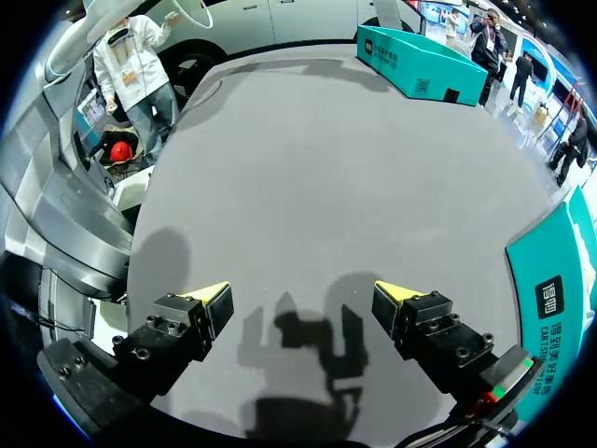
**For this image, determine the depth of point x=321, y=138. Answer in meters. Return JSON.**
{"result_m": 0.318}

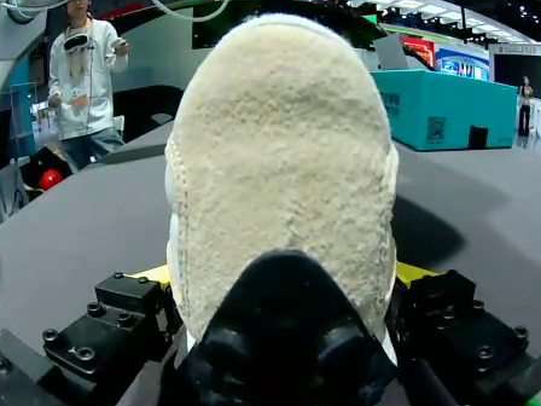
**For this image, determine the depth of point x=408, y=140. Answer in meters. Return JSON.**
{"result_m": 0.406}

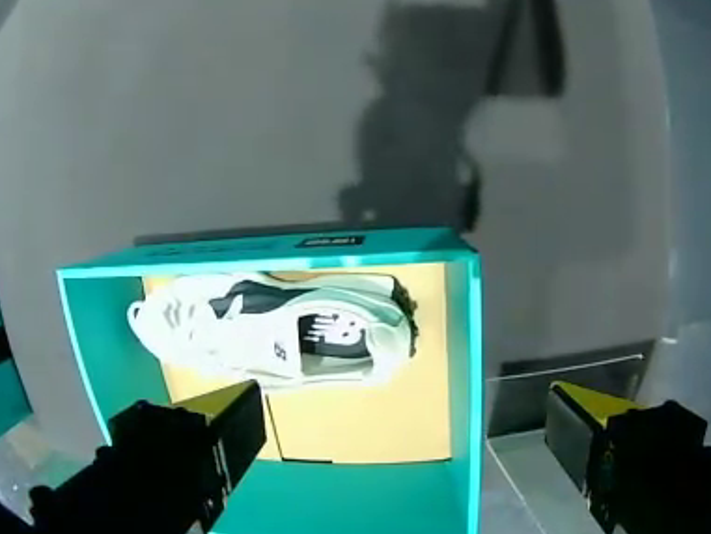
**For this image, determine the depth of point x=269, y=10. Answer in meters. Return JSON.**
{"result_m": 0.363}

